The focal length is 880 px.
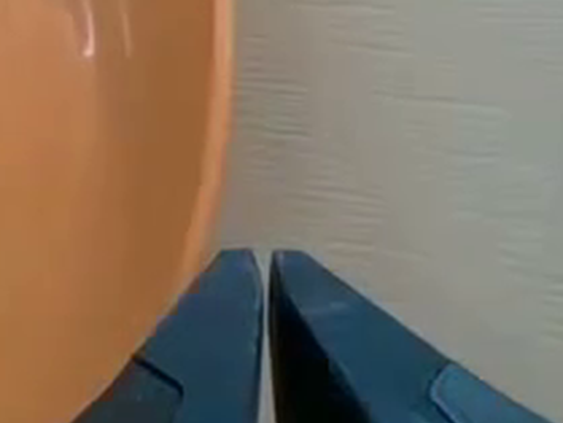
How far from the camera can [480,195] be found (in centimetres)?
13.9

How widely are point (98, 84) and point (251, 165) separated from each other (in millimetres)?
31

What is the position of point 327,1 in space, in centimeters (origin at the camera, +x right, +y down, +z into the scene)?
(0.8, -3.7, 15.5)

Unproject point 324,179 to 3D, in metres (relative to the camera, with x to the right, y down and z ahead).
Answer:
(0.007, -0.006, 0.148)

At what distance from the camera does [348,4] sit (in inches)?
6.04

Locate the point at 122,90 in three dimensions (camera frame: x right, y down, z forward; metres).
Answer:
(-0.028, -0.021, 0.149)

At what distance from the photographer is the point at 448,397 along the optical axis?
0.236 feet

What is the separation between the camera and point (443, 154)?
14.2 cm

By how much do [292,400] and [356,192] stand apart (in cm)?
5.9

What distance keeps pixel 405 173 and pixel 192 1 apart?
4.4cm

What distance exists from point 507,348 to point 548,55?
0.046 m

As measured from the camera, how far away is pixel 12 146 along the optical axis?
0.157 metres

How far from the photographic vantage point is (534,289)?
0.439 feet

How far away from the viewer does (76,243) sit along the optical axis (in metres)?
0.149

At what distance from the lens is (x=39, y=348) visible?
0.486 ft

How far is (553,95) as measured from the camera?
13.9cm

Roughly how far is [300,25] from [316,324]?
83 mm
